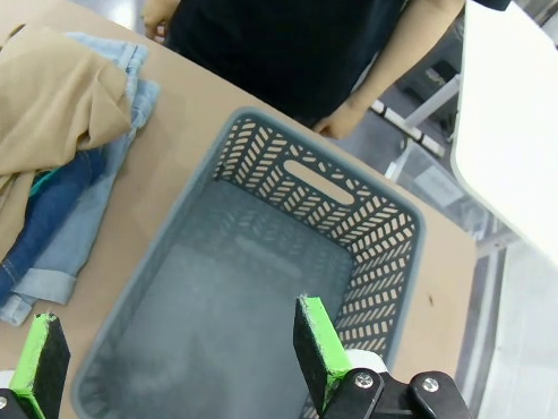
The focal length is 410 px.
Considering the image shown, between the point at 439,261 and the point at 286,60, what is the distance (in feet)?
1.222

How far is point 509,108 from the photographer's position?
0.866m

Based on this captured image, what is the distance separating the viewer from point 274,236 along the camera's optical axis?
46.9cm

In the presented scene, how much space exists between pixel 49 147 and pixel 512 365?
5.883 ft

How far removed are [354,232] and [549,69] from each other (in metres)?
1.213

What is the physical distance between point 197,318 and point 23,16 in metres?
0.484

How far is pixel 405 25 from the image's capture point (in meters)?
0.584

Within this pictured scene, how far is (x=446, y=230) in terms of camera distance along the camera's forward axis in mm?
590

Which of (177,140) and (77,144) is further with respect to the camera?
(177,140)

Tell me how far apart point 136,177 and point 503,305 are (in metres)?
1.840

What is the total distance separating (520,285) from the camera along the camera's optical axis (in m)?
1.677

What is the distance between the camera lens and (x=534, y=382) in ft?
4.211

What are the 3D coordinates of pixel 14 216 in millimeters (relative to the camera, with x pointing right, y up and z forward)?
(-213, -6, 283)

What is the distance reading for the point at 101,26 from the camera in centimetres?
50.3

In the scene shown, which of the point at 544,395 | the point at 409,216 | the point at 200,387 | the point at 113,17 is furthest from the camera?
the point at 113,17

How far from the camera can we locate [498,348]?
159.0 centimetres

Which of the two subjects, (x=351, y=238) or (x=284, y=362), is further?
(x=351, y=238)

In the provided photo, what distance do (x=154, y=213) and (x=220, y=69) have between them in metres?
0.330

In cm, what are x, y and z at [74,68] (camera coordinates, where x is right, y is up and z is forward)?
(-17.1, 12.0, 30.2)

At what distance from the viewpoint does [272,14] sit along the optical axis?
20.97 inches

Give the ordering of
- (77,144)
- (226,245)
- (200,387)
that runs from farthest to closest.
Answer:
1. (226,245)
2. (200,387)
3. (77,144)

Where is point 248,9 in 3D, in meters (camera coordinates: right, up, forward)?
(-0.041, 0.287, 0.542)

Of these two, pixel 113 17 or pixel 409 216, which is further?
pixel 113 17
